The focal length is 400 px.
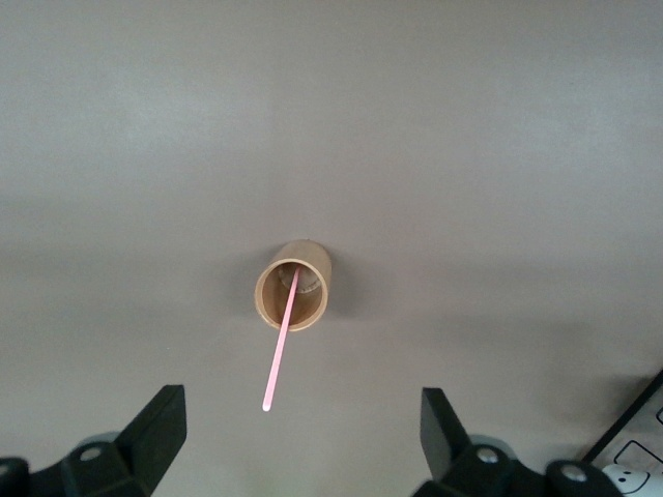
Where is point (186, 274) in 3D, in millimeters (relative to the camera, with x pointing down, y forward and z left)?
(35, 562, 206)

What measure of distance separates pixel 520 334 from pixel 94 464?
0.568 metres

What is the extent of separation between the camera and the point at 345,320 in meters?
0.567

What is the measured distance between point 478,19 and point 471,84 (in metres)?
0.076

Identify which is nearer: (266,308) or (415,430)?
(266,308)

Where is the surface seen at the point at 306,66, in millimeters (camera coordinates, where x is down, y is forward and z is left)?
(-231, 502, 35)

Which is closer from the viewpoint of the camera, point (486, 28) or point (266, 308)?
point (266, 308)

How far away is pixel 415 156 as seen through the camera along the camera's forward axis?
20.44 inches

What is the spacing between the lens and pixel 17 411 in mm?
614

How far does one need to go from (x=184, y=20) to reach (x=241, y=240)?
0.937 ft

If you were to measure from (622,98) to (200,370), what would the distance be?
0.675 meters

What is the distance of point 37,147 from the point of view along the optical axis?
532 mm

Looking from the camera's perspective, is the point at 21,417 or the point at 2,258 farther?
the point at 21,417

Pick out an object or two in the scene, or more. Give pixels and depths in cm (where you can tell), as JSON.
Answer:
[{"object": "white socket strip", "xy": [631, 480], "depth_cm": 53.4}, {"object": "tan cup", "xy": [290, 267]}]

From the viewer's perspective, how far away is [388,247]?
0.544 meters

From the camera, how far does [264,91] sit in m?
0.509

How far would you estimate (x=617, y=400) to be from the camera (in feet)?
1.899

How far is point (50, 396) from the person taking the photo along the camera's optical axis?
60.7cm
